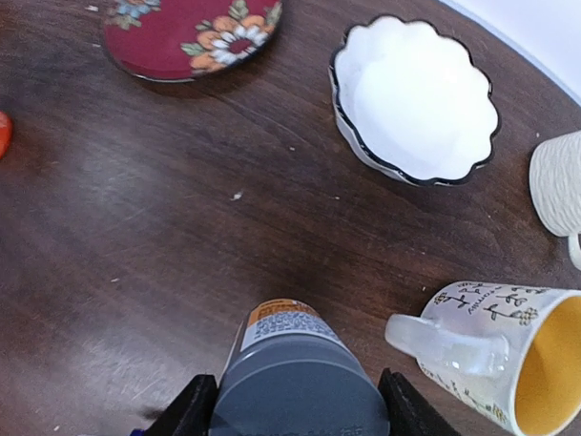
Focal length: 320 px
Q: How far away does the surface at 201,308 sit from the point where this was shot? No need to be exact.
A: I'd estimate 22 centimeters.
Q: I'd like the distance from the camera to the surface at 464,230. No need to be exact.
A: 25 centimeters or so.
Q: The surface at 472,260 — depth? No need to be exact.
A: Estimated at 24 centimeters.
